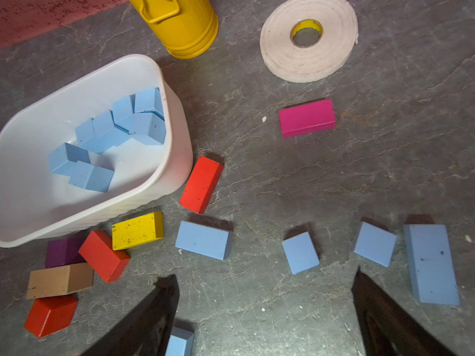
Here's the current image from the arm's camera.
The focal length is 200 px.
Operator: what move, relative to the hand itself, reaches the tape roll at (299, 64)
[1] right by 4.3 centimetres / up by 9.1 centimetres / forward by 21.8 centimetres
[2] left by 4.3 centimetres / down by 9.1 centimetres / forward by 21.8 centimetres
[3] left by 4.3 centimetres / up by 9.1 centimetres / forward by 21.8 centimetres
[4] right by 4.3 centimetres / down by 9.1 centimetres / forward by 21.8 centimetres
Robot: 1
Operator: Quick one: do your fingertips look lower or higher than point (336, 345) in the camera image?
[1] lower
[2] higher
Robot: 2
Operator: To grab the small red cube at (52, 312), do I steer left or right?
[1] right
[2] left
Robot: 2
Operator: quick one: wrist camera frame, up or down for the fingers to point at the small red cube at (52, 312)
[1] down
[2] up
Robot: 1
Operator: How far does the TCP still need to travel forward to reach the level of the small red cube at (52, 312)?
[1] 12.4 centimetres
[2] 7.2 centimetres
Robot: 2
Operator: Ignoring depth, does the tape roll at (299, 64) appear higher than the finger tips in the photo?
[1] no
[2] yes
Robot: 2
